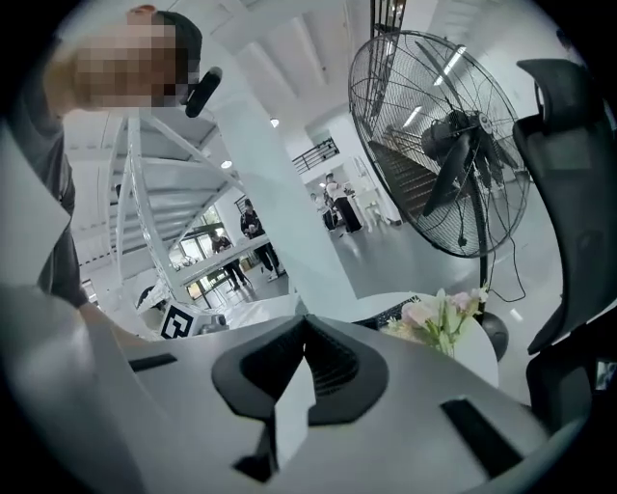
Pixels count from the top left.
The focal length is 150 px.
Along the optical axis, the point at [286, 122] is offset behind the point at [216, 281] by 1.68 meters.
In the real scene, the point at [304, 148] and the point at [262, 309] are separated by 6.64 meters, point to point.
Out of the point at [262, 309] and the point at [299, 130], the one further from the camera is the point at [299, 130].
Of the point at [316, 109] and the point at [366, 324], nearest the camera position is the point at [366, 324].
